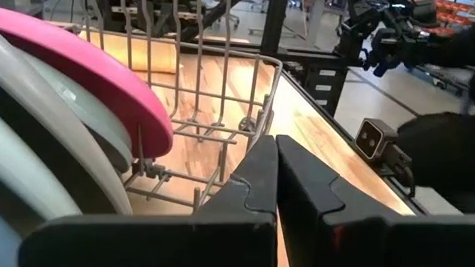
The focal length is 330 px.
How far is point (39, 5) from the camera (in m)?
3.00
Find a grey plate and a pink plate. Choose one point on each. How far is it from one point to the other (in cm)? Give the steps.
Grey plate: at (96, 116), depth ≈ 19.4 cm
Pink plate: at (42, 39), depth ≈ 17.9 cm
Difference in the image plane ≈ 4.9 cm
Depth difference = 19.4 - 17.9 = 1.5 cm
Straight-line distance = √(difference in the image plane² + depth difference²) = √(4.9² + 1.5²) = 5.1 cm
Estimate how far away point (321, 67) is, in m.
0.93
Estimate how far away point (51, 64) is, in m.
0.18
